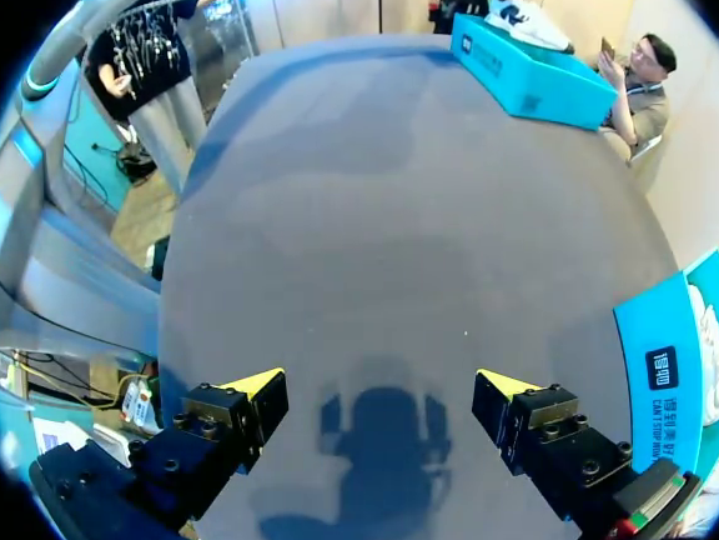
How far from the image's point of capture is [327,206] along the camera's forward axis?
336mm

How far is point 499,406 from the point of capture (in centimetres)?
7.6

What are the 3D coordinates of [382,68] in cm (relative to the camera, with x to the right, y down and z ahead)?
(4.4, -49.1, 50.0)

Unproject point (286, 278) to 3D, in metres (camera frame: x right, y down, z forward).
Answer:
(-0.086, 0.009, 0.301)

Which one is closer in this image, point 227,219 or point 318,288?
point 318,288

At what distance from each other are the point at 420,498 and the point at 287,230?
1.153 feet

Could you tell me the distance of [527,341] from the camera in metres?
0.24

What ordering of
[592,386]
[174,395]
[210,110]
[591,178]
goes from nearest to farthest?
[592,386] < [174,395] < [591,178] < [210,110]

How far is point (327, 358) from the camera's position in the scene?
0.858 ft

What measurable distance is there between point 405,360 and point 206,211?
14.12 inches

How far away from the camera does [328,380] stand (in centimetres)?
25.2

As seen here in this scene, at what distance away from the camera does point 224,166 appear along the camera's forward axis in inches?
15.64

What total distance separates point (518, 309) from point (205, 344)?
0.38 meters

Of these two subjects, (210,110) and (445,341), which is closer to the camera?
(445,341)

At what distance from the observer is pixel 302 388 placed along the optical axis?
0.25 metres

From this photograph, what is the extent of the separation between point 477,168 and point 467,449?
1.222 feet

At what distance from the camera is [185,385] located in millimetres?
258

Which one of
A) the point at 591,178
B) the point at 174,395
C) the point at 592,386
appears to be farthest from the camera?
the point at 591,178

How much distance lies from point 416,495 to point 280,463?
0.488 ft

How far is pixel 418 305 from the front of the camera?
0.901ft

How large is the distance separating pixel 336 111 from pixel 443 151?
21.6 centimetres

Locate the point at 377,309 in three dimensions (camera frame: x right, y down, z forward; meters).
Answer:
(0.019, 0.042, 0.277)

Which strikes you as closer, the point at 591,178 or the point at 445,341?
the point at 445,341
